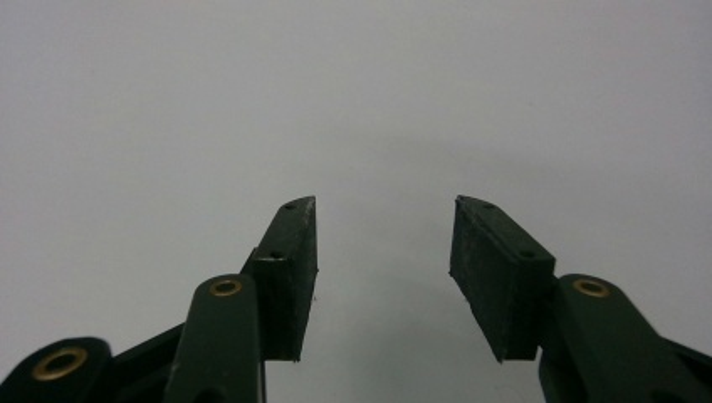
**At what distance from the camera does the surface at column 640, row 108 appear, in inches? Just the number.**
7.0

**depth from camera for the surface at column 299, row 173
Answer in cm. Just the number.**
16.7

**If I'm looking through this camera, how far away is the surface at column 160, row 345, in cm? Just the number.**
6.4

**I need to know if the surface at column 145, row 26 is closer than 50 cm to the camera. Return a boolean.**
True

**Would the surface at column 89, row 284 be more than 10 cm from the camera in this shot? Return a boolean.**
True

